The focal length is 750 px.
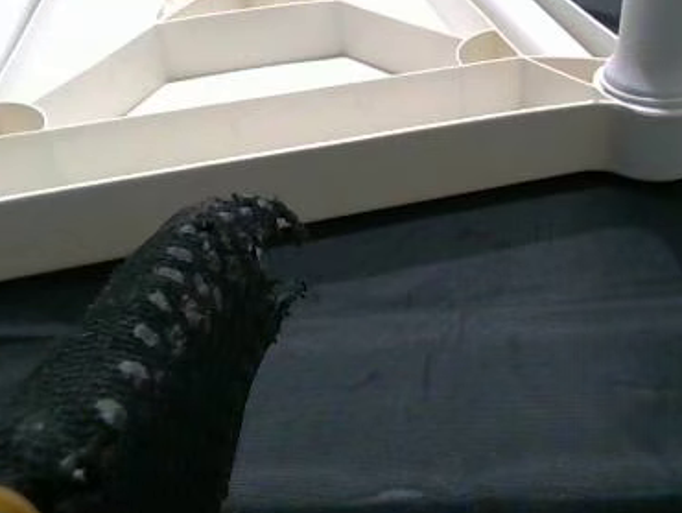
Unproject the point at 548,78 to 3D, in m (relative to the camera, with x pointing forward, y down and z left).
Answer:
(0.282, -0.069, -0.080)

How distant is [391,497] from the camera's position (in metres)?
0.183

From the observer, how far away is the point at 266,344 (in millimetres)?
94

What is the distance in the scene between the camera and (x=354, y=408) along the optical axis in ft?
0.661

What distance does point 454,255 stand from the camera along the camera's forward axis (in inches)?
9.65

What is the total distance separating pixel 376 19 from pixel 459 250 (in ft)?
0.506

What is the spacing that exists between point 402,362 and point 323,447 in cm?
3.2

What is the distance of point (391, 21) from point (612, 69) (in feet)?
0.410

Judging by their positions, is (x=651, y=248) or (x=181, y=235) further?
(x=651, y=248)

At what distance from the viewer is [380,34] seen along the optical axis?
0.353 metres

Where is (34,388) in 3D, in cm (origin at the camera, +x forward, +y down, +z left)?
(6.5, 1.0, 2.4)

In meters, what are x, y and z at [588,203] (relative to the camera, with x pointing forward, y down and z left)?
(0.261, -0.019, -0.088)

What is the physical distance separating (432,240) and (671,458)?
4.10 inches

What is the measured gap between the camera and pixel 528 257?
24.1 cm

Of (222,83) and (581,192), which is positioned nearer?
(581,192)

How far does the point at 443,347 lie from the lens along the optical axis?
21.4 centimetres

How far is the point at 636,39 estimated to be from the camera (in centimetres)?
23.9

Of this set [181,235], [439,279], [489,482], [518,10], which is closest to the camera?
[181,235]

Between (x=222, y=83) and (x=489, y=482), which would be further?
(x=222, y=83)

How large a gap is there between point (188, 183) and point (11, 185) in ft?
0.268

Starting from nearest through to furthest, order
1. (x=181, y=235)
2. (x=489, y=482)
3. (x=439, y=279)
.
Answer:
1. (x=181, y=235)
2. (x=489, y=482)
3. (x=439, y=279)

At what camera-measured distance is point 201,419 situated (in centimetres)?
7.6

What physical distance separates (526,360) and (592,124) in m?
0.097
